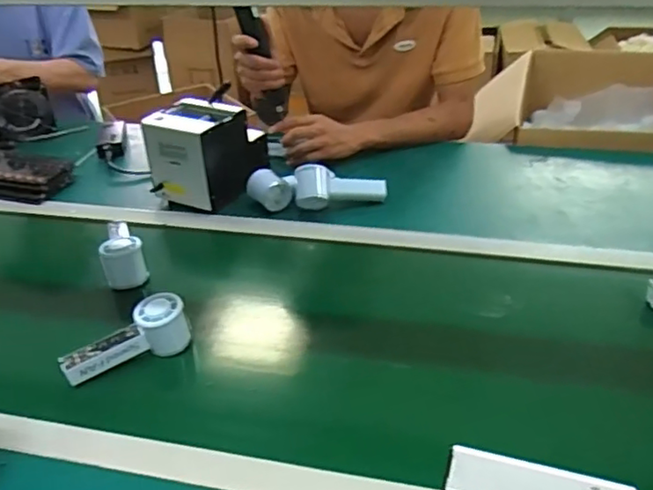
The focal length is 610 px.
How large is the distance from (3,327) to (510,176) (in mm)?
829

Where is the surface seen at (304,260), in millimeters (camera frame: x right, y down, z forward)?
(-46, 31, 1241)

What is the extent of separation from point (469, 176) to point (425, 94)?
0.290 metres

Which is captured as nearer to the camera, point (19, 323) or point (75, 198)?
point (19, 323)

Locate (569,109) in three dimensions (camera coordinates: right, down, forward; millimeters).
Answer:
(635, -353, 1597)

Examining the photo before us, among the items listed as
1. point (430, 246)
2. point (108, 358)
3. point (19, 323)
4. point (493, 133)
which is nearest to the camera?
point (108, 358)

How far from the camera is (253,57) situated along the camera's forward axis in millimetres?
1062

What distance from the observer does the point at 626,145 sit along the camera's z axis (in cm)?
114.7

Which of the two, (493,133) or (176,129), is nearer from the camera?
(176,129)

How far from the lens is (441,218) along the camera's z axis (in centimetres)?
97.2

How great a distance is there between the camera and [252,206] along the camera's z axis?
1.043 m

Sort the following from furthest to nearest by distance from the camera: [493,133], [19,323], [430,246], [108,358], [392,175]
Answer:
1. [493,133]
2. [392,175]
3. [430,246]
4. [19,323]
5. [108,358]

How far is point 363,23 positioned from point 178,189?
1.714 ft

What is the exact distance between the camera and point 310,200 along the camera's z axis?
100.2cm

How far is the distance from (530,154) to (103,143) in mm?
841

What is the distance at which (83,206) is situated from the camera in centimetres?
108.8

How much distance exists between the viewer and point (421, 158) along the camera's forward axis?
116.3cm

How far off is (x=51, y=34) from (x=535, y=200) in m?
1.166

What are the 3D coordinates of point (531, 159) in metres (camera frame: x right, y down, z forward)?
(0.385, -0.161, 1.150)

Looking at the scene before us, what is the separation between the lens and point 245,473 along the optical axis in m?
0.606

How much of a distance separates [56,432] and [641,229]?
33.45 inches

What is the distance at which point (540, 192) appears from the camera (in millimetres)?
1002
